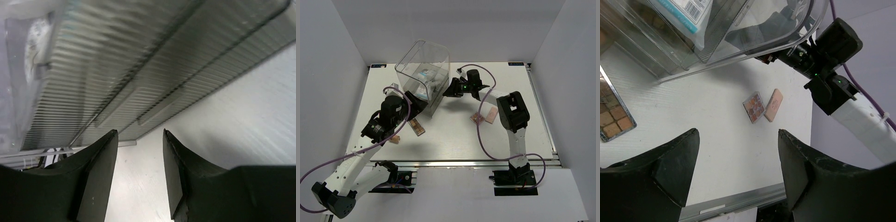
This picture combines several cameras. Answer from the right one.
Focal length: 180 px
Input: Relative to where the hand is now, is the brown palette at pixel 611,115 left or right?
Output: Left.
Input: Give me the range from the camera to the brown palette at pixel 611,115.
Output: Roughly 29.0 centimetres.
